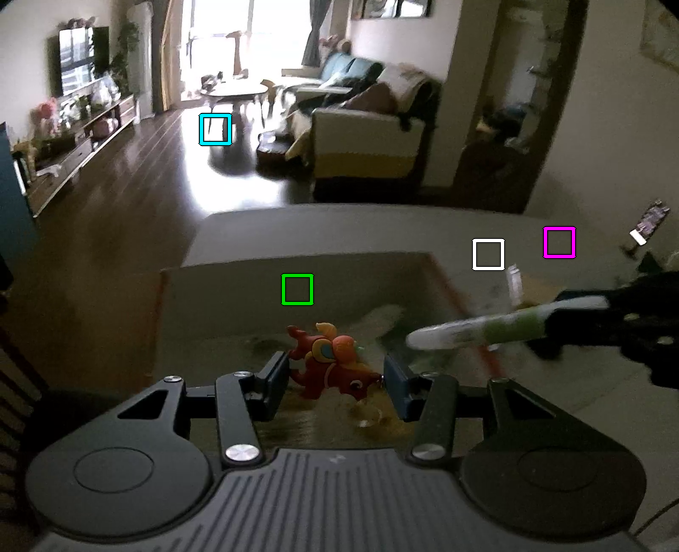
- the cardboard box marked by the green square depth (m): 0.33
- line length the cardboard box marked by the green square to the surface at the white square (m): 0.39
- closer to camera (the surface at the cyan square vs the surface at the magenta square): surface at the magenta square
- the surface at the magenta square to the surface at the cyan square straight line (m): 3.41
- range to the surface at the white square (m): 0.54
